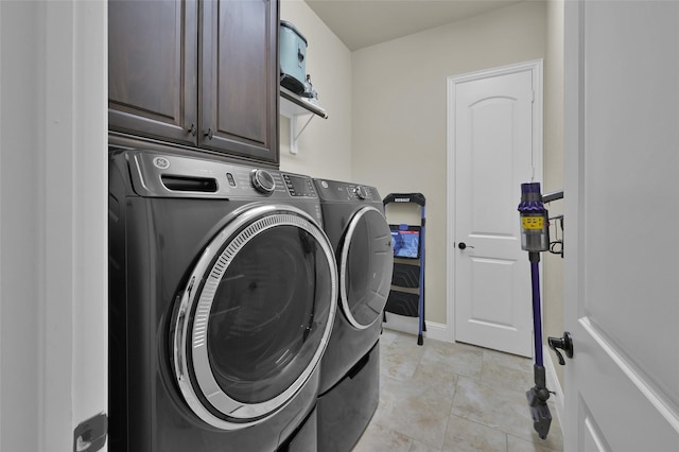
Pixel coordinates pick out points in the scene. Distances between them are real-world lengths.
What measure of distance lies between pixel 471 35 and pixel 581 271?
268cm

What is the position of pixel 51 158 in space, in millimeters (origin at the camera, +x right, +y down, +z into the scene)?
(-310, -73, 304)

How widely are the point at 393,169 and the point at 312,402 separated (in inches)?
93.8

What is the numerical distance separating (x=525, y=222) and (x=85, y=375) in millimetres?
1735

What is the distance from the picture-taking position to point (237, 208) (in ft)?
2.53

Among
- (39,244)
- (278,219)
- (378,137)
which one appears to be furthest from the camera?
(378,137)

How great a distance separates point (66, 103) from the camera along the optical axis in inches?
12.4

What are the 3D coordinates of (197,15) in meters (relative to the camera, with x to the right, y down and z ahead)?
(-0.57, -0.85, 1.14)

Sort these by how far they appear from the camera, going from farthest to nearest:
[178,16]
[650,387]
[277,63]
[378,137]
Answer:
1. [378,137]
2. [277,63]
3. [178,16]
4. [650,387]

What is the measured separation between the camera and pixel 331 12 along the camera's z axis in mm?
2521

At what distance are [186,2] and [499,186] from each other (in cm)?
247

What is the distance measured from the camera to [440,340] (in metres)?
2.68

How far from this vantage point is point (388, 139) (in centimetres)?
300

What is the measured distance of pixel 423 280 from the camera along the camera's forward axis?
2732 mm

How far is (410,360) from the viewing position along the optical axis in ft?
7.64

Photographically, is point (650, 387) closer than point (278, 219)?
Yes

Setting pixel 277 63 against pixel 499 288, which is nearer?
pixel 277 63

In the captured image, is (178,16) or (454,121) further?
(454,121)

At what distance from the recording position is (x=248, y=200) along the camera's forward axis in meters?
0.81

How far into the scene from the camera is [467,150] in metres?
2.59

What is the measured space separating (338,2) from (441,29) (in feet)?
3.34

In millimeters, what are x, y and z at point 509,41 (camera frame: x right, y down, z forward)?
(1458, -1576, 2418)

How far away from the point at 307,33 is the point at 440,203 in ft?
6.38
